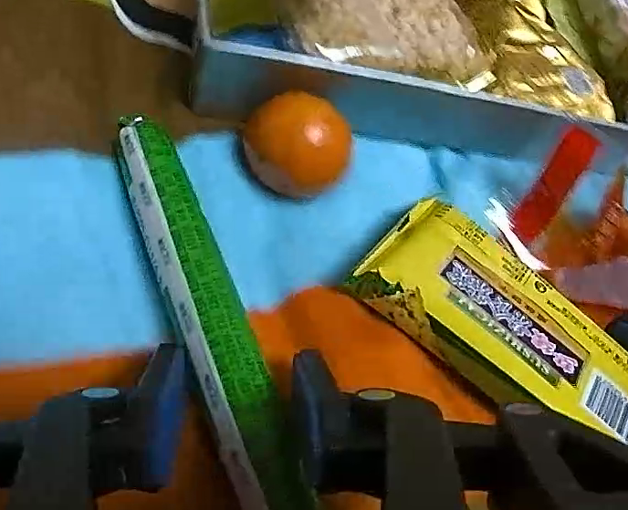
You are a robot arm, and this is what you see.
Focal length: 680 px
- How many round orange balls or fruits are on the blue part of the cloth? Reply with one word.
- One
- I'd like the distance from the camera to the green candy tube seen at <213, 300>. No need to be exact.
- Approximately 6 inches
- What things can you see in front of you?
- I can see a long green and white stick-shaped package, a round orange object, a yellow packet with a barcode, a red strip, and a tray holding wrapped items, with a blue and orange cloth underneath.
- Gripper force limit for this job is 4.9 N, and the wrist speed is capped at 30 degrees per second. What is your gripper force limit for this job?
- 4.9 N
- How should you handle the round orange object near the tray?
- Close your jaws gently around its sides so it doesn't roll away or get squashed.
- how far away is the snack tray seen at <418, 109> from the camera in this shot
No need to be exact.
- Approximately 9 inches
